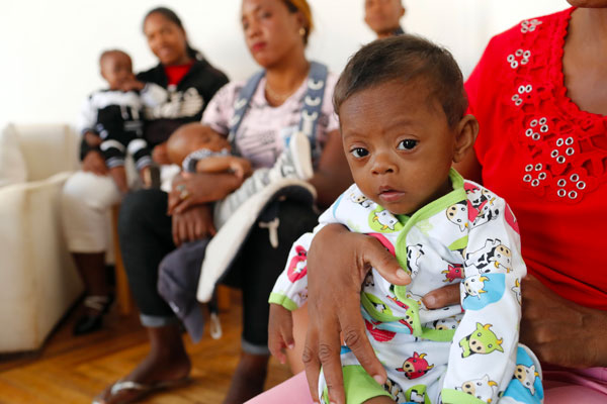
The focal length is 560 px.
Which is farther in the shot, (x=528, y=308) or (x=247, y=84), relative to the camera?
(x=247, y=84)

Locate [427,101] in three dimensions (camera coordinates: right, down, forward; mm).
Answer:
(152, -123, 685)

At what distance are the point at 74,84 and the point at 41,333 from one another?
4.83ft

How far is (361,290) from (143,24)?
2124 mm

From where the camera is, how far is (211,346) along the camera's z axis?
2018 mm

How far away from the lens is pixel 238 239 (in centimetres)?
133

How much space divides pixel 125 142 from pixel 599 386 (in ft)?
6.90

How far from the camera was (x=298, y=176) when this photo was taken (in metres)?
1.43

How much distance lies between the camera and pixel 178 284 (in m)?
1.42

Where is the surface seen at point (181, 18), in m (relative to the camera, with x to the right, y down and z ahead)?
(-0.58, -0.88, 2.68)

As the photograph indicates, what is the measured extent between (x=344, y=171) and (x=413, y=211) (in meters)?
0.75

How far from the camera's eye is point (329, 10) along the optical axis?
6.96 ft

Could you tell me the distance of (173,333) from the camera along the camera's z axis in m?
1.62

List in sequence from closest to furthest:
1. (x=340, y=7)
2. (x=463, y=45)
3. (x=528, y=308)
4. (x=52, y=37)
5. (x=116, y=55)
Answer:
(x=528, y=308) → (x=463, y=45) → (x=340, y=7) → (x=116, y=55) → (x=52, y=37)

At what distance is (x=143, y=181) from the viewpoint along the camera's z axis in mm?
2375

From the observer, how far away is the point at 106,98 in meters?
2.45

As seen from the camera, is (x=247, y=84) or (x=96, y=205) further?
(x=96, y=205)

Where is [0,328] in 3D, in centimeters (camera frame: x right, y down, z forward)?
(-106, 44, 196)

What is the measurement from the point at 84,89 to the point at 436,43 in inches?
102

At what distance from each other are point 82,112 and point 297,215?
157cm

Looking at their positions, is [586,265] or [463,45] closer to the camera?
[586,265]

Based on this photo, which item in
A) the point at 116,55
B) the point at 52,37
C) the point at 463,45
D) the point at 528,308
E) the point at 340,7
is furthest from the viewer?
the point at 52,37

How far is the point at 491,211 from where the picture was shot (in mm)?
687
